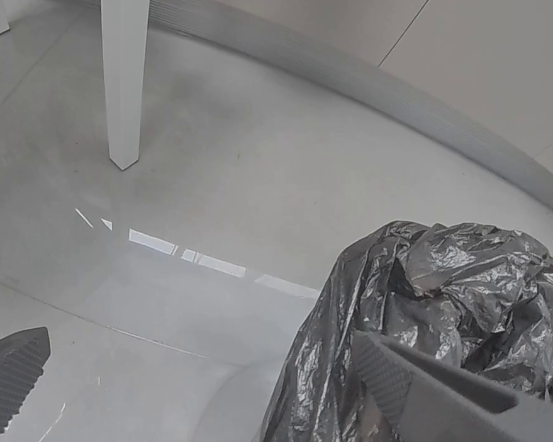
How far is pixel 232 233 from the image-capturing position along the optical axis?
0.37 m

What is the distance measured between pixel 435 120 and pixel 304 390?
24.22 inches

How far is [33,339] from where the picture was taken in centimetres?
7.4

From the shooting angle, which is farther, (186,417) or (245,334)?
(245,334)

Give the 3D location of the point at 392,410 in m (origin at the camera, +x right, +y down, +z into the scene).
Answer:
(0.032, 0.050, 0.081)

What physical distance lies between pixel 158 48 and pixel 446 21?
42.2 cm

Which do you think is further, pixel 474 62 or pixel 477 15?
pixel 474 62

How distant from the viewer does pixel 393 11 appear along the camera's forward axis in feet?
1.20

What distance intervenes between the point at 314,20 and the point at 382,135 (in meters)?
0.25

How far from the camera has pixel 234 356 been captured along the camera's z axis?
0.32 meters

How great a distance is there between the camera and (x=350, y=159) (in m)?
0.50

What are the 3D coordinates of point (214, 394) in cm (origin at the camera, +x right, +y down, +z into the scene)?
(-5.4, 17.2, 30.0)

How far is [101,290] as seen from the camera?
0.29 meters

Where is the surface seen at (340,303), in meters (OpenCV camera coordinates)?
(0.024, 0.030, 0.123)

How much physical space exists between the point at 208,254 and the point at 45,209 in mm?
186

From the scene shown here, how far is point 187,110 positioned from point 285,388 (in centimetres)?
38.9

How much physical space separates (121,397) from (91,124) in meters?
0.31

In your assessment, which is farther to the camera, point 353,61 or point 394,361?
point 353,61

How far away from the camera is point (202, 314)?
32.4 centimetres

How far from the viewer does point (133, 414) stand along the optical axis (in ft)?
0.86

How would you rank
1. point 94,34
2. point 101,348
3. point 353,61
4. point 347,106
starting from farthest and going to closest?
1. point 347,106
2. point 353,61
3. point 94,34
4. point 101,348

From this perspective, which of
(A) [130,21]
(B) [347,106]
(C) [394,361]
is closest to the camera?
(C) [394,361]

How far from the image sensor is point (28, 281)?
0.845 feet
